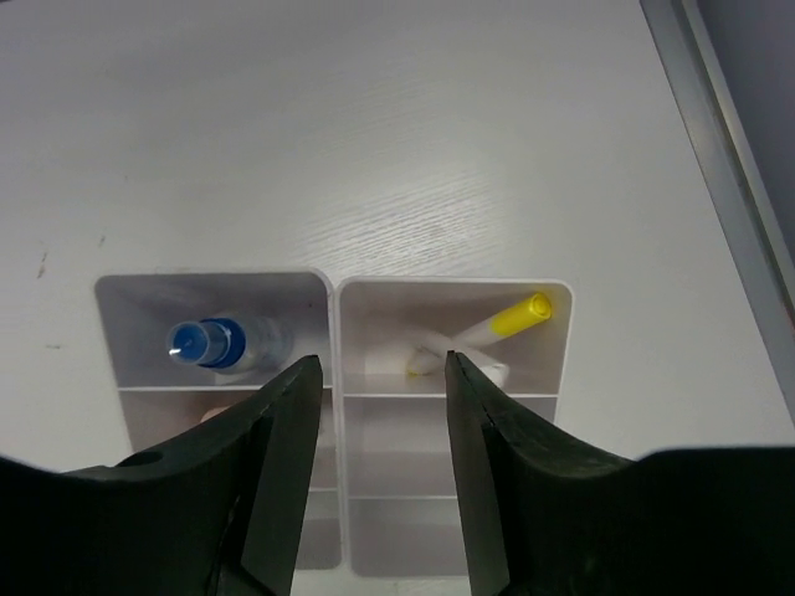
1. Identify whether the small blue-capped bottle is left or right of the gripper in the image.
Easy: left.
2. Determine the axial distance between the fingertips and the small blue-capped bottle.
Looks like 0.042 m.
